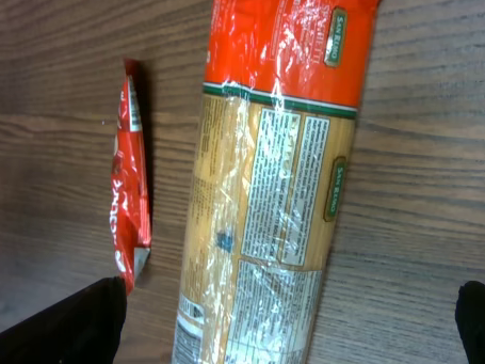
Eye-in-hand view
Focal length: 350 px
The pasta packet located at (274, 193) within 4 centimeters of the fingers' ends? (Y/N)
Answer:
N
